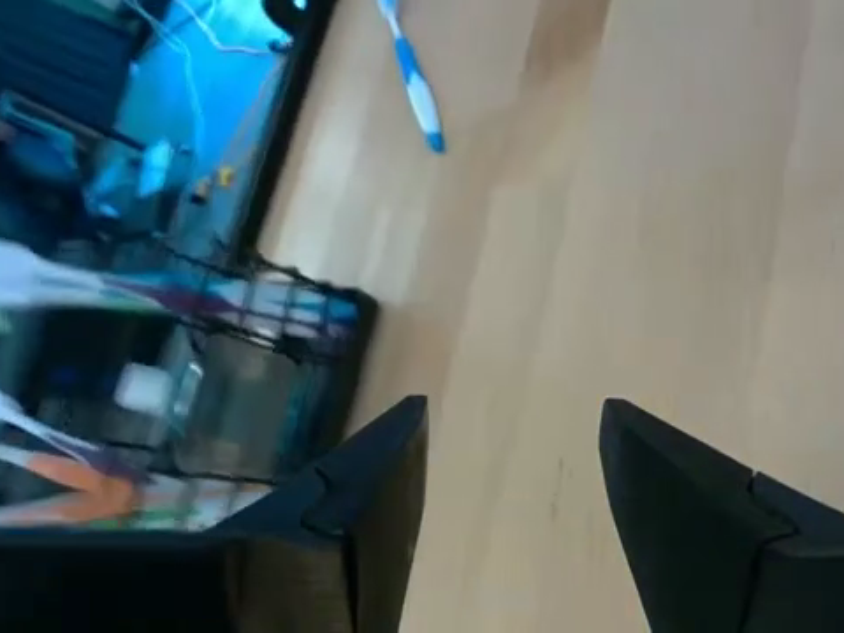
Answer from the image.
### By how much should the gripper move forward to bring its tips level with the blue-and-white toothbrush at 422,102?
~11.3 inches

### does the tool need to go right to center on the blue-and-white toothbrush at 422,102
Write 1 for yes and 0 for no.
0

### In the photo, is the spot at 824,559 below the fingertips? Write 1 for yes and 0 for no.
1

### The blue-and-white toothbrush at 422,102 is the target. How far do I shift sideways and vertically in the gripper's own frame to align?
1.4 inches left, 2.5 inches up

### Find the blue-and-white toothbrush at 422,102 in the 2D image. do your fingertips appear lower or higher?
lower

